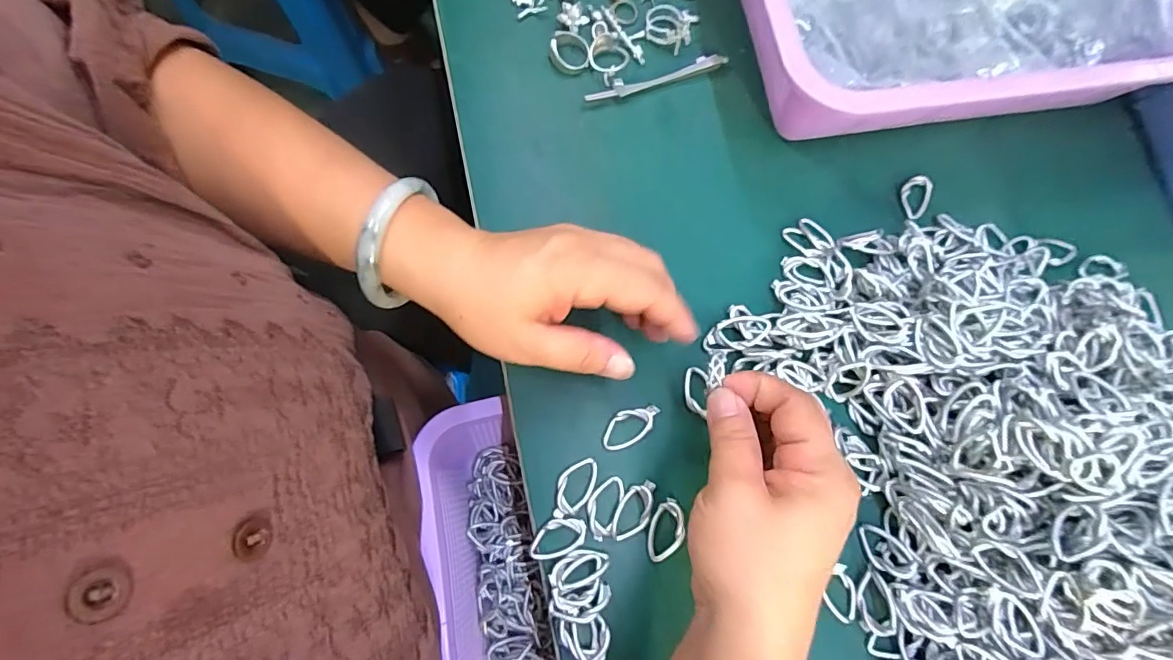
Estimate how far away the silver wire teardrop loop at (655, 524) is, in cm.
27.8
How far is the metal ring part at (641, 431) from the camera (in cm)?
28.8
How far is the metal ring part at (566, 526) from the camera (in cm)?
27.4
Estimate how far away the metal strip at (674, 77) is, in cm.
33.6
